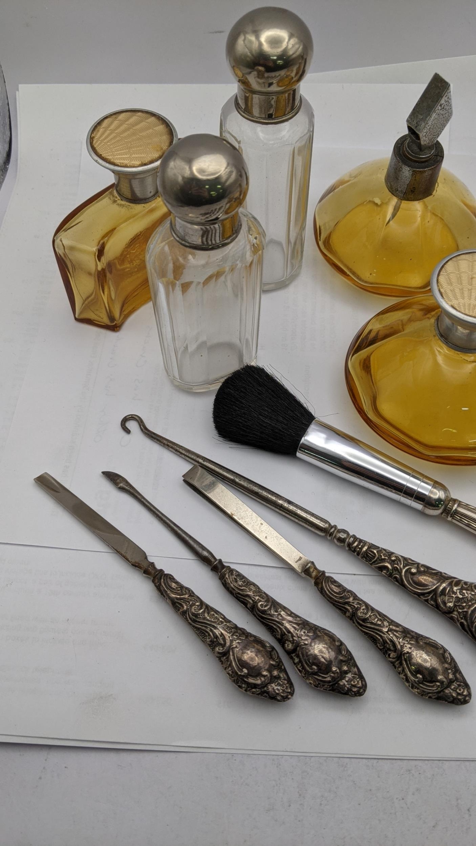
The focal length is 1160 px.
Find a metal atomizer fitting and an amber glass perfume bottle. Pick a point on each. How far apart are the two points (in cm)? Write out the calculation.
Metal atomizer fitting: at (421, 145), depth ~ 51.4 cm
Amber glass perfume bottle: at (115, 219), depth ~ 53.8 cm
Offset in the image plane ~ 14.0 cm
Depth offset = 53.8 - 51.4 = 2.4 cm
Distance = sqrt(offset in the image plane**2 + depth offset**2) = sqrt(14.0**2 + 2.4**2) = 14.2 cm
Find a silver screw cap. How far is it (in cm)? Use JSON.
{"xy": [269, 63], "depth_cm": 47.6}
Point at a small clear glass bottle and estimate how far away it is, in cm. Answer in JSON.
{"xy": [274, 130], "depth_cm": 52.7}
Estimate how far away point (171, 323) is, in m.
0.532
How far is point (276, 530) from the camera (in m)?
0.510
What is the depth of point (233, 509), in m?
0.508
